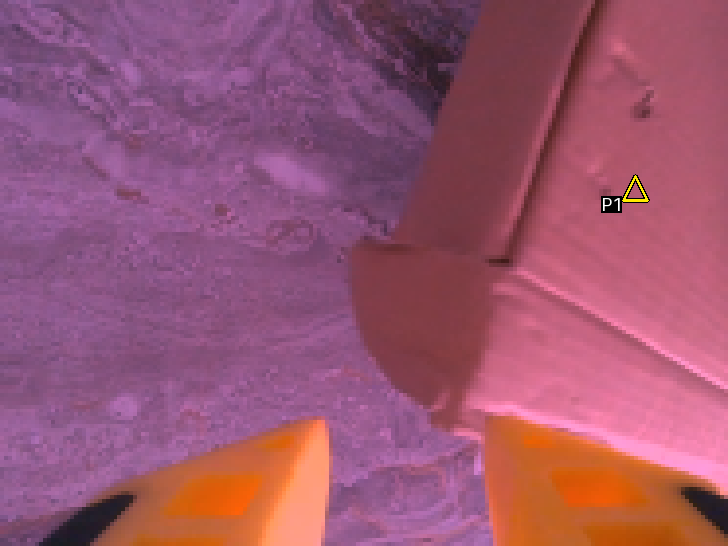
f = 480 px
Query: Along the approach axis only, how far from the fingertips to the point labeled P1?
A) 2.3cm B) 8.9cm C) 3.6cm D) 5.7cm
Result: B
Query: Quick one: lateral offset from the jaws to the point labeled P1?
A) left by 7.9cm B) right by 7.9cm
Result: B
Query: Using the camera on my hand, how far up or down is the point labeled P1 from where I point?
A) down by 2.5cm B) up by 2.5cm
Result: B
